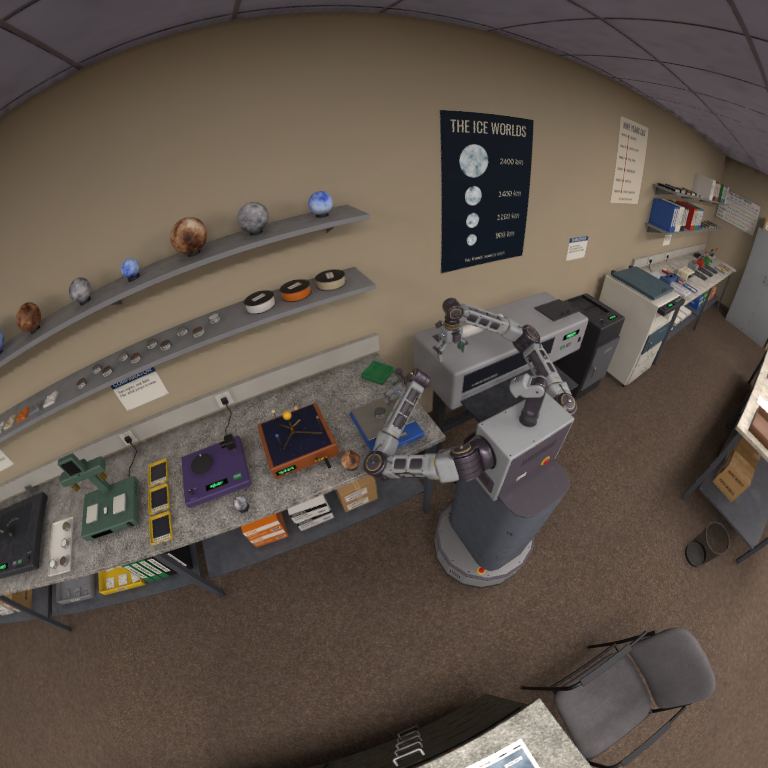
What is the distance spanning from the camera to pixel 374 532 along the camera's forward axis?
210.4cm

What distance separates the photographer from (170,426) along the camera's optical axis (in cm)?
165.7

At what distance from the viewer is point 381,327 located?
199.4cm

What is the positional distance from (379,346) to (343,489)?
0.87 metres

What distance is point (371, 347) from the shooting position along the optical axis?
1999 millimetres

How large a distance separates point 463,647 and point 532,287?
249.4 centimetres

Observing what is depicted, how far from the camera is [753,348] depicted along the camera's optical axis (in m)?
3.19

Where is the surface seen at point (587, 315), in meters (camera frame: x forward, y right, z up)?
(2.376, 1.627, 0.548)

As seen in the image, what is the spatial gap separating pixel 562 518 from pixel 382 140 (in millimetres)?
2504

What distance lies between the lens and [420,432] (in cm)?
156.5

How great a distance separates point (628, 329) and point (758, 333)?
4041 millimetres

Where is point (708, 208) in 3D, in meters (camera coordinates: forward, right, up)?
(3.269, 5.315, 2.875)

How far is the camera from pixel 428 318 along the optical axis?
211.6 cm

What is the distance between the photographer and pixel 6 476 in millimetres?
1197

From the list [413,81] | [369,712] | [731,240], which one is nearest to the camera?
[413,81]

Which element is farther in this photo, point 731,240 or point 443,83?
point 731,240

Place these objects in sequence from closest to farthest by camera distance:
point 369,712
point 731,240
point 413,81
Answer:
1. point 413,81
2. point 369,712
3. point 731,240

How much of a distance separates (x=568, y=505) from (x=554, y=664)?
111.8cm

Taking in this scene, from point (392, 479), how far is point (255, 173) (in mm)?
1880

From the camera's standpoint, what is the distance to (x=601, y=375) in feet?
8.93

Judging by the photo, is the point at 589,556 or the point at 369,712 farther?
the point at 589,556

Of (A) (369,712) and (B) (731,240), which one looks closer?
(A) (369,712)

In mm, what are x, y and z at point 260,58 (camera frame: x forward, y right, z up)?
(856, -488, 1286)
